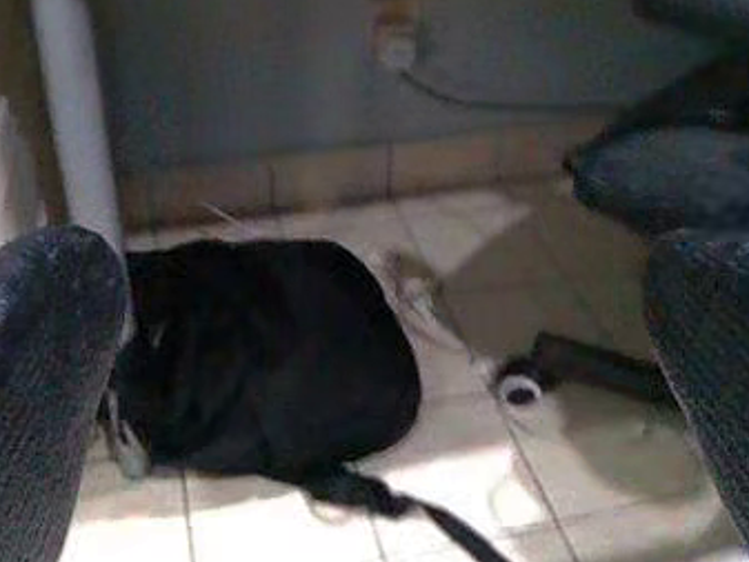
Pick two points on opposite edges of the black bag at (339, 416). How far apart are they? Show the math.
Real size ≈ 23.9 cm
Edge pixels: (311, 496), (383, 293)
Apparent size = √((383 - 311)² + (496 - 293)²) = 215 px
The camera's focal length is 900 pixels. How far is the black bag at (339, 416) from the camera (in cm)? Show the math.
Distance from the camera = focal length × real size / apparent size = 900 × 23.9 / 215 = 100.0 cm
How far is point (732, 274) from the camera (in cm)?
8.5
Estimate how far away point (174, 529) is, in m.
0.928
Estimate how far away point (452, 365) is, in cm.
110.1
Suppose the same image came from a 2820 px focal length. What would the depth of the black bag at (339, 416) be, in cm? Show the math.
Distance from the camera = focal length × real size / apparent size = 2820 × 23.9 / 215 = 313.5 cm
